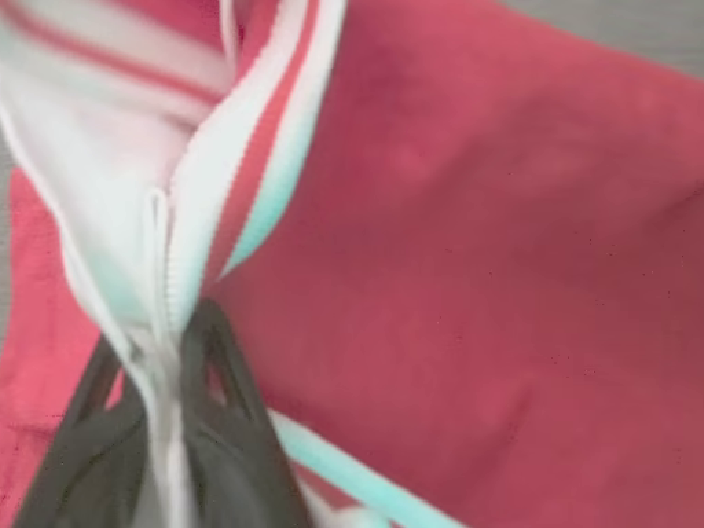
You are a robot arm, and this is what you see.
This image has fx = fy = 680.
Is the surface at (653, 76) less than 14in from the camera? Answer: yes
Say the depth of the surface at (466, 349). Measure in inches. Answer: about 6.8in
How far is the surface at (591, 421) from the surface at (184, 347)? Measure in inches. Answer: about 4.4in
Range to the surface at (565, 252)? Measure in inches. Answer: about 6.9in
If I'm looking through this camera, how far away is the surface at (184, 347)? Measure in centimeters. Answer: about 8.9cm
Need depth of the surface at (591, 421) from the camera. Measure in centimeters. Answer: about 16.9cm
